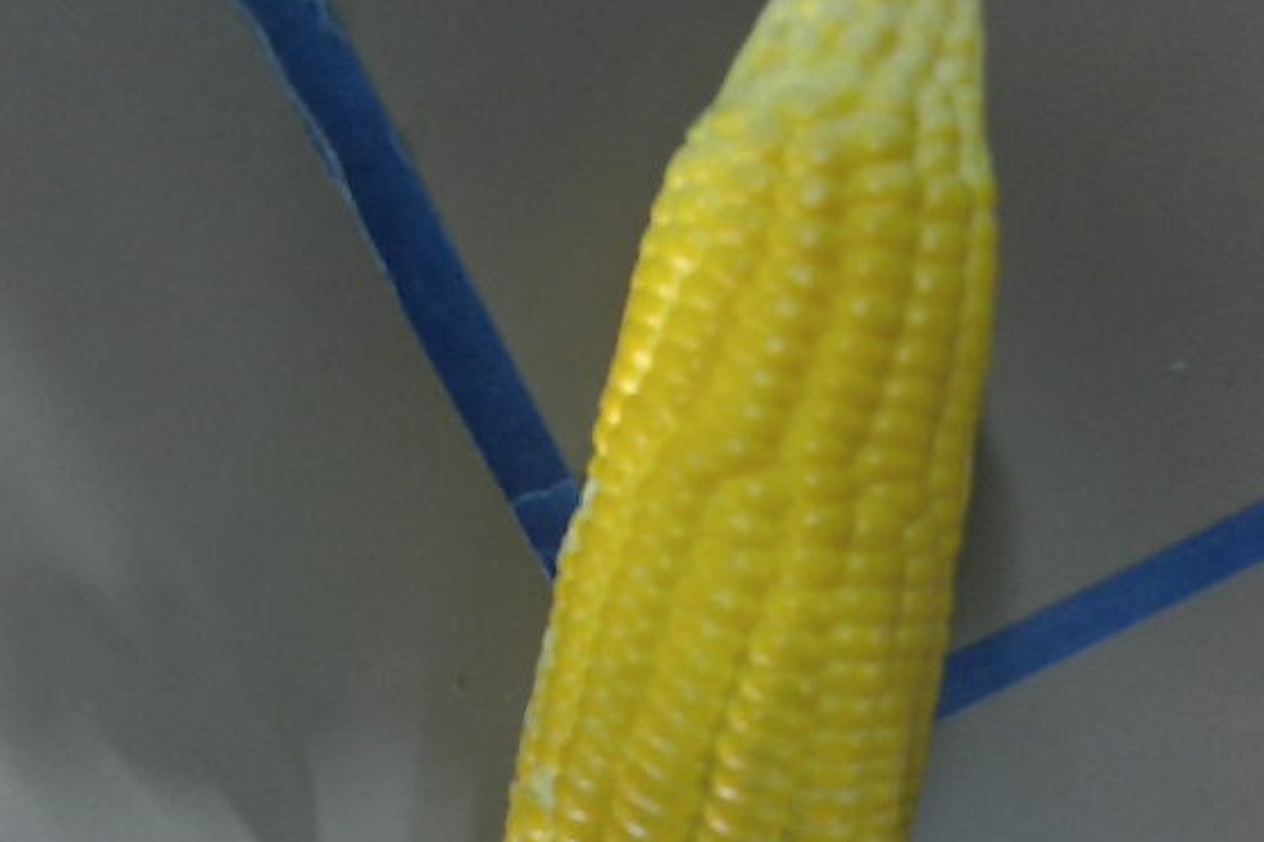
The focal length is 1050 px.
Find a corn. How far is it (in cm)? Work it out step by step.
Pixel: (763, 643)
Edges: (586, 477), (958, 552)
Size in the image = sqrt((958 - 586)^2 + (552 - 477)^2) = 379 px
True size: about 4.4 cm
Depth = focal length * true size / size in the image = 1050 * 4.4 / 379 = 12.2 cm
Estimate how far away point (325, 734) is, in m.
0.159
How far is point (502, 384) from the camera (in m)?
0.146
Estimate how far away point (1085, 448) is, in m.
0.157
